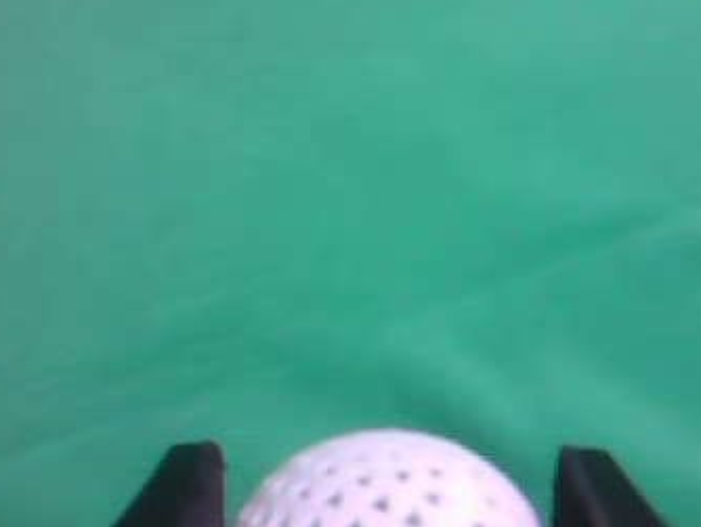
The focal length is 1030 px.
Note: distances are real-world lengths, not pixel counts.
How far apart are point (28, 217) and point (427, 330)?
8.9 centimetres

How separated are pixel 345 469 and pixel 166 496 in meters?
0.018

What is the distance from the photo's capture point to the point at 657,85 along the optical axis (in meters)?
0.216

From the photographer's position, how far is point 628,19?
216 mm

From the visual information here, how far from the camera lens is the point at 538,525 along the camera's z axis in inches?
4.32

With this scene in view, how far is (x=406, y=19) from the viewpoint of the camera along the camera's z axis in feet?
0.716

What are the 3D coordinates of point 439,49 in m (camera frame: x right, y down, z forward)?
(0.019, -0.045, 0.218)

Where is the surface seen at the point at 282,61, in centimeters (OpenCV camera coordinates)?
(-1.4, -4.3, 22.0)

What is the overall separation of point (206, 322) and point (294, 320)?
0.062ft

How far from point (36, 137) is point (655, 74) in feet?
0.434

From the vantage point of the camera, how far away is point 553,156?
0.715ft

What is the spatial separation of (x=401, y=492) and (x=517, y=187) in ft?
0.413

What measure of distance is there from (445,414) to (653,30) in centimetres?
9.2

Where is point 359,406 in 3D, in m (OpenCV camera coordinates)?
(0.002, 0.031, 0.222)

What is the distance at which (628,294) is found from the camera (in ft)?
0.716

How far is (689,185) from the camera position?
217 millimetres

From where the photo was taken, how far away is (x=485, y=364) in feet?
0.724

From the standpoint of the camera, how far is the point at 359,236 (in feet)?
0.724
